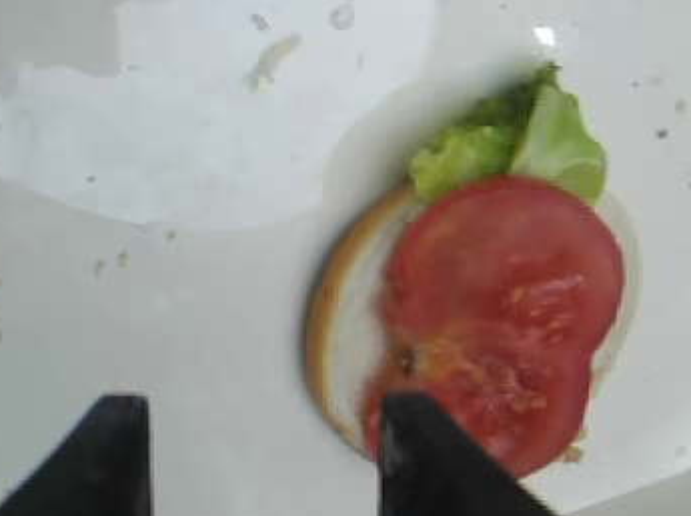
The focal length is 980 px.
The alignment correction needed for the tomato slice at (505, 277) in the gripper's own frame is 5.8 centimetres to the right and 2.2 centimetres down.
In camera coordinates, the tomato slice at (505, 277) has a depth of 23.1 centimetres.
